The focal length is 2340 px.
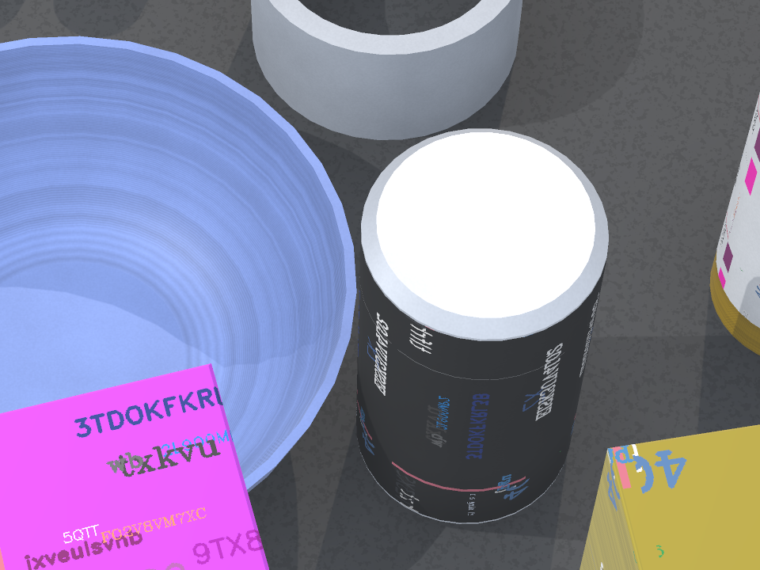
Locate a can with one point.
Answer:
(475, 321)

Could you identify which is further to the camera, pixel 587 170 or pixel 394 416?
pixel 587 170

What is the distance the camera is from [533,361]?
62.1cm

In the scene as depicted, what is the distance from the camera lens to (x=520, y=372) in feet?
2.046

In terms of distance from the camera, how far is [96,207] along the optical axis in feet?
2.465

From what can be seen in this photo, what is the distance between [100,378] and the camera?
726 mm

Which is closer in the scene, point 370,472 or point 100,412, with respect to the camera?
point 100,412

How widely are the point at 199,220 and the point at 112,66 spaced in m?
0.056

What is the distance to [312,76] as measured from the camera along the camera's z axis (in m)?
0.759

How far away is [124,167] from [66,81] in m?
0.033

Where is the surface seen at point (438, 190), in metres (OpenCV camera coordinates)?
(0.016, -0.025, 0.623)

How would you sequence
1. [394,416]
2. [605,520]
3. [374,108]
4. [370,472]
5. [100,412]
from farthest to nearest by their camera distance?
[374,108]
[370,472]
[394,416]
[605,520]
[100,412]

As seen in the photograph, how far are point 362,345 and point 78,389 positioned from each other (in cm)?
11.1

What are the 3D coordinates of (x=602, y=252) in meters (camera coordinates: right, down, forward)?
(0.059, -0.009, 0.617)

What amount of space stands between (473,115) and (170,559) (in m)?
0.341

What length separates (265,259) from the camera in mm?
730

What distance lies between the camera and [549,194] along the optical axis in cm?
62.3

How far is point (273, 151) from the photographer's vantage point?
723 mm
